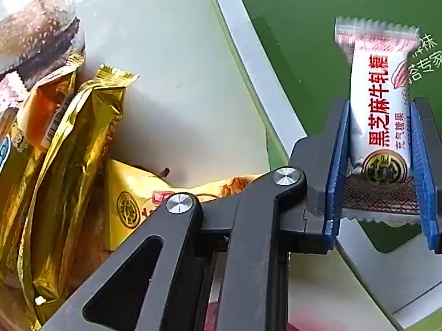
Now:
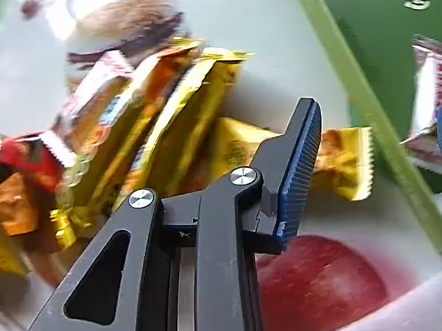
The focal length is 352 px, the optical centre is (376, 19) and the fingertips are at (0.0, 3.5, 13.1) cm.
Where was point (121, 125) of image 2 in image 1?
[8, 171]
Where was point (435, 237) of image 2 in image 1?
[383, 307]
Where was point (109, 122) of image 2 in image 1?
out of view
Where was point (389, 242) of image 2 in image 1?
[332, 311]
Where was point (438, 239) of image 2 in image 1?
[386, 310]
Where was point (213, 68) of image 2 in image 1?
[91, 99]
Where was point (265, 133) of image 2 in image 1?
[158, 183]
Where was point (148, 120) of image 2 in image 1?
[36, 164]
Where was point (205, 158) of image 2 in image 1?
[100, 211]
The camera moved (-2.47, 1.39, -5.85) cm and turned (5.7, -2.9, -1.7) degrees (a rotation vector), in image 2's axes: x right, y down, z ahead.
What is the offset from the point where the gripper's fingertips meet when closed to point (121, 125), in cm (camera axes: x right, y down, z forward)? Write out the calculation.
In image 1: (8, 171)
Lens distortion: too large to triangulate
Estimated depth ≈ 13.0 cm
Right of the camera ≈ -12.2 cm
Down from the camera ≈ 5.0 cm
From the fingertips = (right, down, depth) − fingertips = (-12.2, 5.0, 13.0) − (0.0, 3.5, 13.1) = (-12.2, 1.5, -0.1) cm
Between the fingers? no
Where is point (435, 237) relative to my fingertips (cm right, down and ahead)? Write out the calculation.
In image 1: (383, 307)
Lens distortion: too large to triangulate
Estimated depth ≈ 14.6 cm
Right of the camera ≈ 2.9 cm
Down from the camera ≈ 10.6 cm
From the fingertips = (right, down, depth) − fingertips = (2.9, 10.6, 14.6) − (0.0, 3.5, 13.1) = (2.9, 7.1, 1.5) cm
Between the fingers? no
